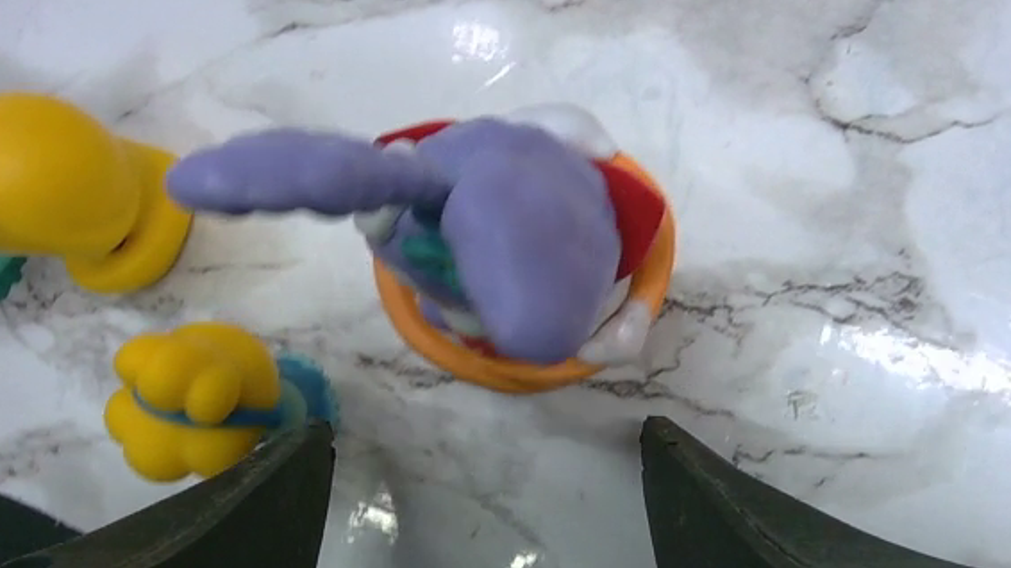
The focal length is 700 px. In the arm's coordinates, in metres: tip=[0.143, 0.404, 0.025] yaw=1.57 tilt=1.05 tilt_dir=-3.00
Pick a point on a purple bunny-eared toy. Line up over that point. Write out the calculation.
Purple bunny-eared toy: at (492, 213)
Spot straight below the gripper: (501, 441)
Error right in the image ≈ 0.029 m
Error up in the image ≈ 0.015 m
Image right, in the arm's axes = (cos(yaw), sin(yaw)) = (cos(1.57), sin(1.57)) = (0.001, 1.000)
Image up, in the arm's axes = (-sin(yaw), cos(yaw)) = (-1.000, 0.001)
Move = error right × image right + error up × image up = 0.029 × (0.001, 1.000) + 0.015 × (-1.000, 0.001) = (-0.015, 0.029) m
Target = tip + move = (0.143, 0.404) + (-0.015, 0.029) = (0.128, 0.433) m
Distance to move = √((-0.015)² + 0.029²) = 0.033 m
Lined up before moving (within 0.02 m)? 0.033 ≥ 0.02, so no
